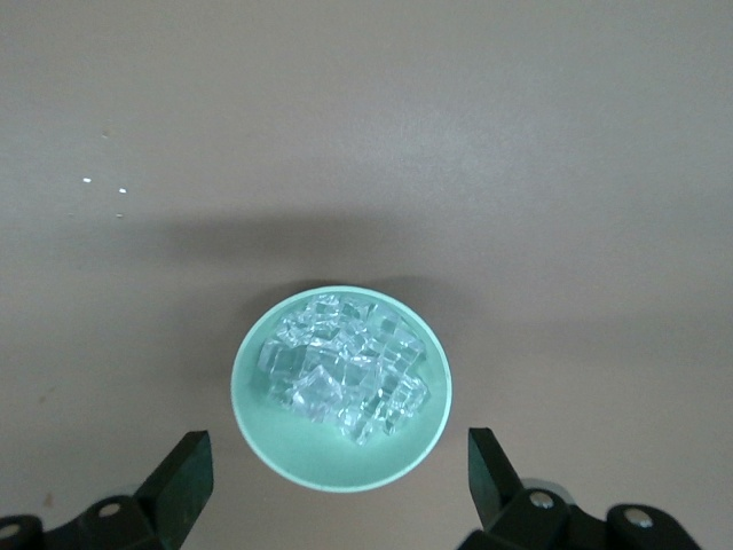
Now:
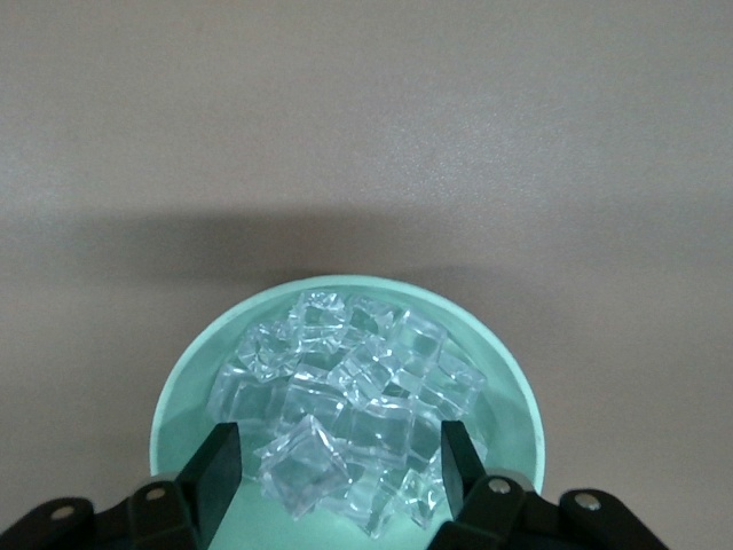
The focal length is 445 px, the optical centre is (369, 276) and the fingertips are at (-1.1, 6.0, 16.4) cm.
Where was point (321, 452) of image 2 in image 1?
[327, 386]
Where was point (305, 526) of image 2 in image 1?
[317, 437]
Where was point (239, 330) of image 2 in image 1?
[277, 318]
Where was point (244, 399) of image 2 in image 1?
[280, 358]
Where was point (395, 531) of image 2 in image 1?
[373, 441]
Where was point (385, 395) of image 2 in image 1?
[364, 355]
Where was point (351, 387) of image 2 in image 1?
[343, 350]
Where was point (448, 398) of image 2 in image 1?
[402, 356]
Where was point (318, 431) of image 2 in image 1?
[325, 375]
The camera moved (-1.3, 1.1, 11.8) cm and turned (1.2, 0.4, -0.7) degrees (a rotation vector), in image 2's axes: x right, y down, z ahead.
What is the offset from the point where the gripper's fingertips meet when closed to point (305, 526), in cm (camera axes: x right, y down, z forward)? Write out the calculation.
Same point in image 1: (317, 437)
Lens distortion: small
Without the rotation = (317, 437) rotated by (-1.2, -0.4, 0.7) degrees = (311, 447)
Parallax in y = 447 - 526 = -79 px
Pixels from centre = 447 - 276 = 171 px
Depth = (focal length * move down - pixels from centre * move ahead) / parallax = (445 * 1.1 - 171 * 11.8) / (-79) = (489.5 - 2017.8) / (-79) = -1528.3 / (-79) = 19.3 cm
Right of the camera = (x - centre x) * depth / focal length = (305 - 369) * 19.3 / 445 = -2.8 cm
Down from the camera = (y - centre y) * depth / focal length = (526 - 276) * 19.3 / 445 = 10.8 cm
Offset = (right, down, depth) - fingertips = (-2.8, 10.8, 19.3) - (-1.1, 6.0, 16.4) = (-1.7, 4.8, 2.9) cm
Between the fingers? no
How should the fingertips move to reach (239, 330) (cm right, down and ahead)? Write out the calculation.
Same point in image 1: (277, 318)
Lens distortion: small
Without the rotation = (277, 318) rotated by (-1.2, -0.4, 0.7) degrees = (273, 326)
Parallax in x = 273 - 239 = 34 px
Pixels from centre = 273 - 369 = -96 px
Depth = (focal length * move right - pixels from centre * move ahead) / parallax = (445 * (-1.3) - (-96) * 11.8) / 34 = (-578.5 - (-1132.8)) / 34 = 554.3 / 34 = 16.3 cm
Right of the camera = (x - centre x) * depth / focal length = (239 - 369) * 16.3 / 445 = -4.8 cm
Down from the camera = (y - centre y) * depth / focal length = (330 - 276) * 16.3 / 445 = 2.0 cm
Offset = (right, down, depth) - fingertips = (-4.8, 2.0, 16.3) - (-1.1, 6.0, 16.4) = (-3.7, -4.0, -0.1) cm
Between the fingers? no
